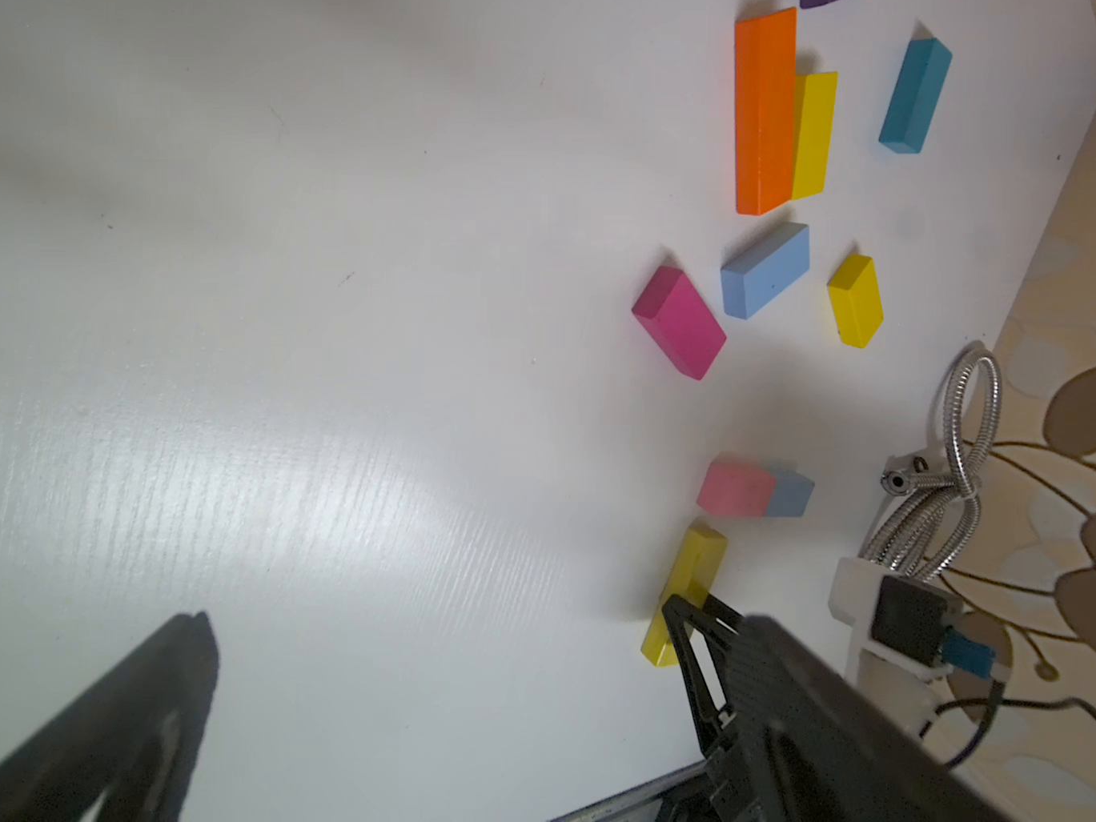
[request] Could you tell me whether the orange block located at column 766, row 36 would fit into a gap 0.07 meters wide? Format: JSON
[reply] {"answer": true}
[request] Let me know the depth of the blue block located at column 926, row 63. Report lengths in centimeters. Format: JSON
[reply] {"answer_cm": 33.2}
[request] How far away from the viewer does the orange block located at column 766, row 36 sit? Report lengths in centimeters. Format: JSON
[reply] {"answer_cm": 25.4}
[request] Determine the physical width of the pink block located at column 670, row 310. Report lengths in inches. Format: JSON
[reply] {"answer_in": 1.3}
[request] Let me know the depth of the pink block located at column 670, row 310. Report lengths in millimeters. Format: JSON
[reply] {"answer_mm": 268}
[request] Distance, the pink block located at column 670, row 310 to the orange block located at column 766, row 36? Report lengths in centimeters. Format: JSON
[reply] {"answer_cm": 12.9}
